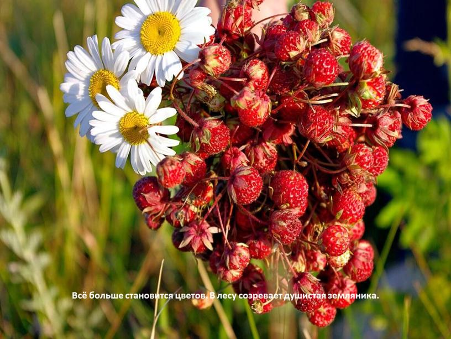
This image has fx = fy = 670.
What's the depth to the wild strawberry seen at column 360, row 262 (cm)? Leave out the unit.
29.0
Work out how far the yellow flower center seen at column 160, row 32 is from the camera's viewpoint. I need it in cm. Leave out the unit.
27.9
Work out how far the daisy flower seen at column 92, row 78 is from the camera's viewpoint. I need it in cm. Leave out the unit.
28.7
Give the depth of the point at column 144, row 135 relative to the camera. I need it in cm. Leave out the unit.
27.1
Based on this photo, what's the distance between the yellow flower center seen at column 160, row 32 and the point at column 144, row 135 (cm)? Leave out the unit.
4.4
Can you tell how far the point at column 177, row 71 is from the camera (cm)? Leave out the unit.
26.4
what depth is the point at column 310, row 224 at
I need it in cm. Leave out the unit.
28.6
